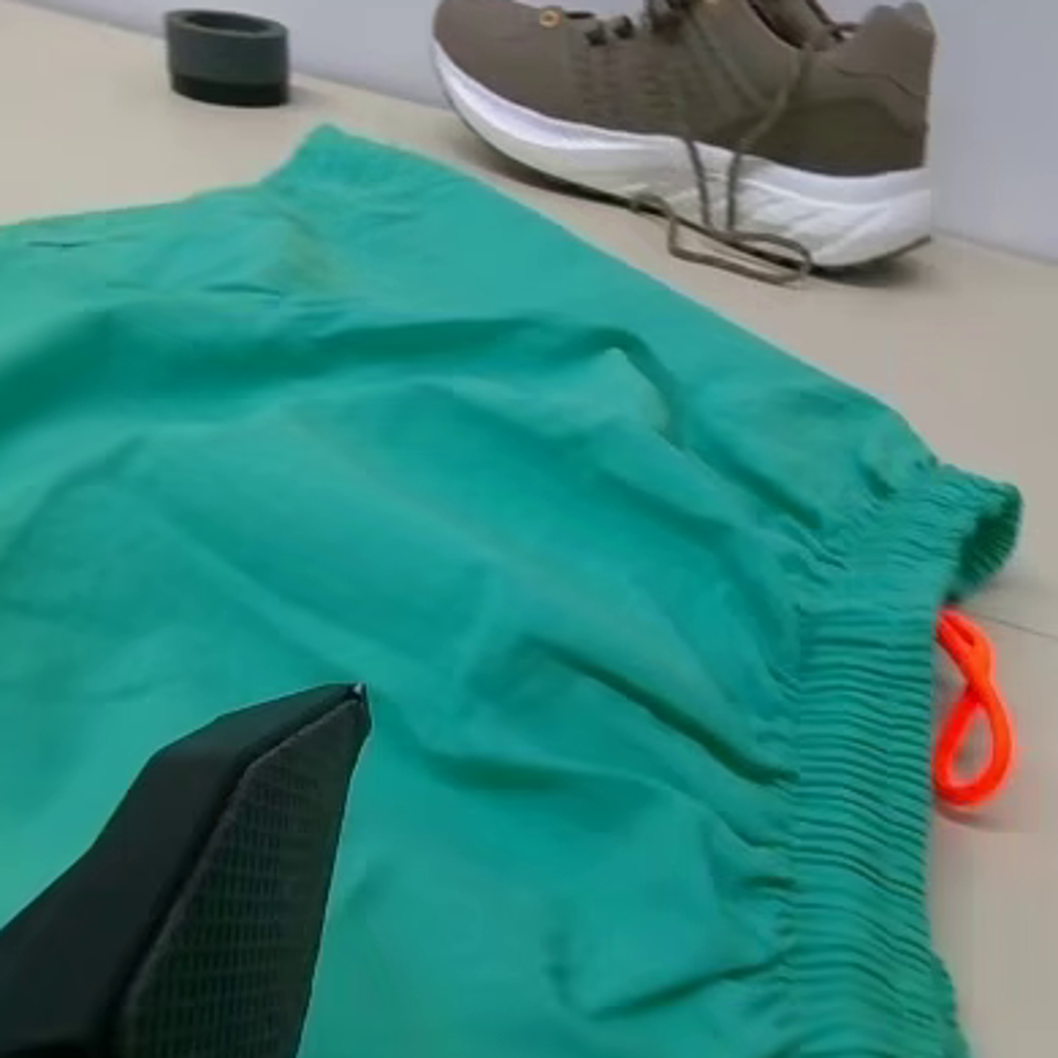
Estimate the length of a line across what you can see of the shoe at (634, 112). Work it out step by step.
Physical size ≈ 21.4 cm
Endpoints: (454, 108), (926, 121)
Size in the image = √((926 - 454)² + (121 - 108)²) = 472 px
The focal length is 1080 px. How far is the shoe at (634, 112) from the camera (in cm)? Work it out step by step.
Depth = focal length × physical size / size in the image = 1080 × 21.4 / 472 = 49.0 cm
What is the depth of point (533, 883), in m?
0.17
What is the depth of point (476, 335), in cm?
30.0
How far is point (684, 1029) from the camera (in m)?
0.15
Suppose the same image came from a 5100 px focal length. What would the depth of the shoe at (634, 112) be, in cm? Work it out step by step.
Depth = focal length × physical size / size in the image = 5100 × 21.4 / 472 = 231.2 cm
